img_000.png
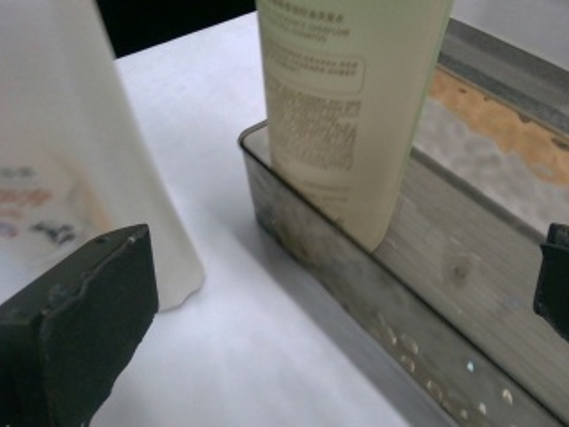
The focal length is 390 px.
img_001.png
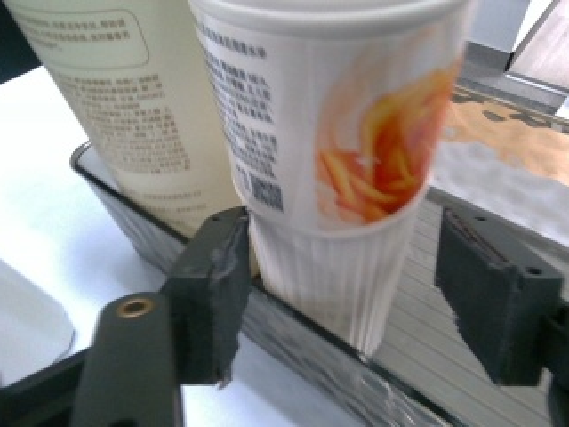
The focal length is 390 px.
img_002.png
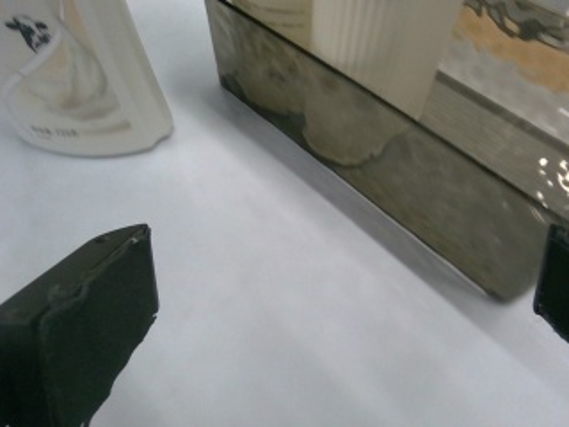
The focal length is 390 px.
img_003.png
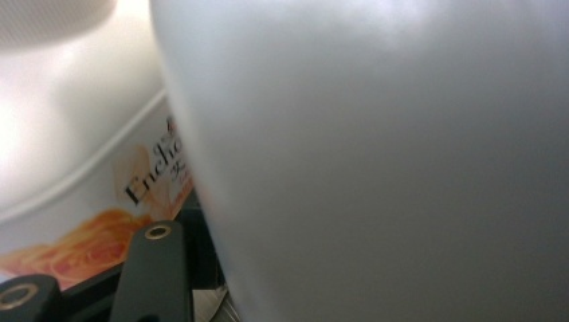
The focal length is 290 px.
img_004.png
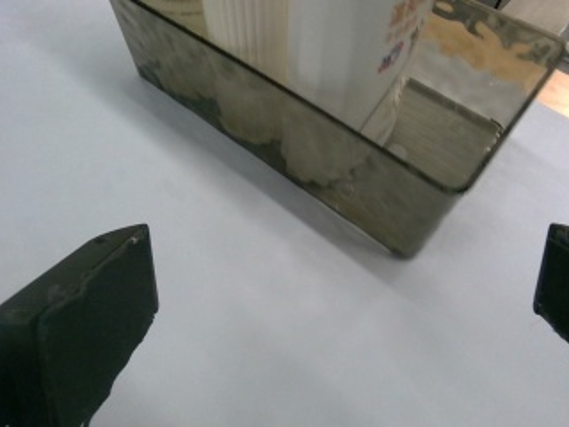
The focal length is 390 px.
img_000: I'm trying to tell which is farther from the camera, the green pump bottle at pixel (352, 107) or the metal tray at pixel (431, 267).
the metal tray
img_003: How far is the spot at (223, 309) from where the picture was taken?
19.3cm
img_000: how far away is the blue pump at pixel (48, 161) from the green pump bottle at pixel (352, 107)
11.4cm
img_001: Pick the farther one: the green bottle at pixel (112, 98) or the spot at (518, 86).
the spot at (518, 86)
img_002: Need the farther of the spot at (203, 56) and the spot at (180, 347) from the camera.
the spot at (203, 56)
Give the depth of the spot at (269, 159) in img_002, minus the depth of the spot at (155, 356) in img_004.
5.9cm
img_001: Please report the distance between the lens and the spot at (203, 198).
15.8cm
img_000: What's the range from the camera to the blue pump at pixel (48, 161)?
14.3cm
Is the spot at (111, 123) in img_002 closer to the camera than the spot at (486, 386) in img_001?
no
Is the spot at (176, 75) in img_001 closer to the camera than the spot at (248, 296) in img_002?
yes
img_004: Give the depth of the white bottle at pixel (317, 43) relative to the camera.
17.4cm
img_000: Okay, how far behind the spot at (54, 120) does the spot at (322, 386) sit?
8.1cm
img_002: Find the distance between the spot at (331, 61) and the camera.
19.8cm
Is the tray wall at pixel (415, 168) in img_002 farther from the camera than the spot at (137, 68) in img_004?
no
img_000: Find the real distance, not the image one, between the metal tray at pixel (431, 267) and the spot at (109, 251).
22.3cm
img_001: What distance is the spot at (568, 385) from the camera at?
6.3cm
